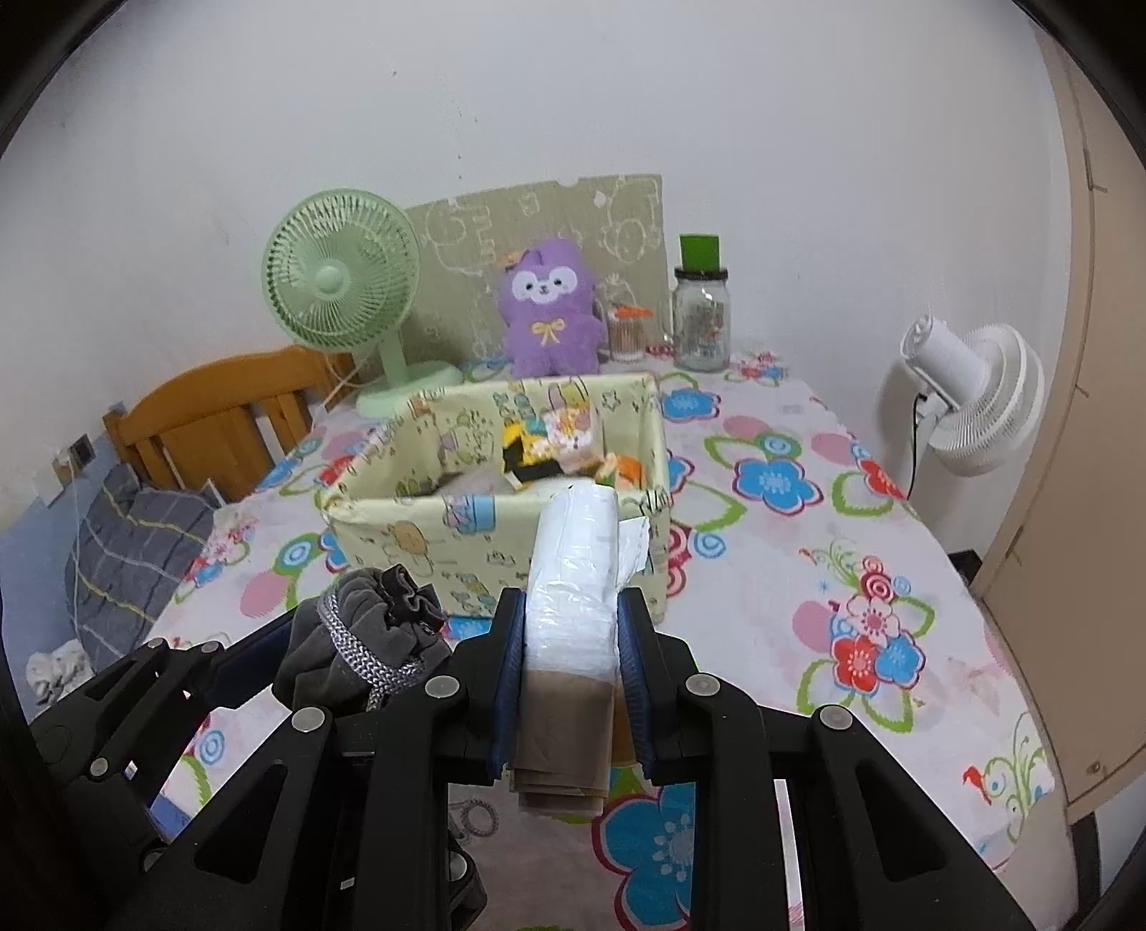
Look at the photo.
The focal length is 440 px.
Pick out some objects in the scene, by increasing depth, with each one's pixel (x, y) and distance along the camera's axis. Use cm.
1. green desk fan: [340, 271]; 41.4 cm
2. glass jar: [701, 304]; 51.3 cm
3. purple plush toy: [545, 299]; 54.9 cm
4. green patterned board: [616, 222]; 57.4 cm

